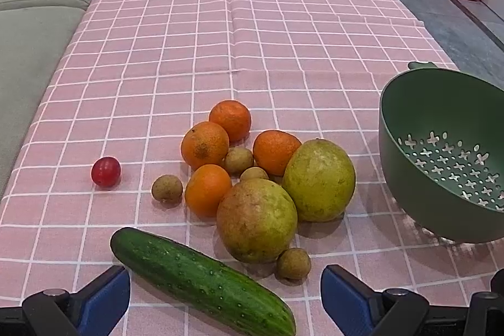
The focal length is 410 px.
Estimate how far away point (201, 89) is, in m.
0.485
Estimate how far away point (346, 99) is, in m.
0.469
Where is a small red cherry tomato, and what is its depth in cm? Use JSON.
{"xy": [107, 171], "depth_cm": 37.3}
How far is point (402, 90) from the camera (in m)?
0.377
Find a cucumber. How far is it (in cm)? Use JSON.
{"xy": [199, 280], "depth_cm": 27.9}
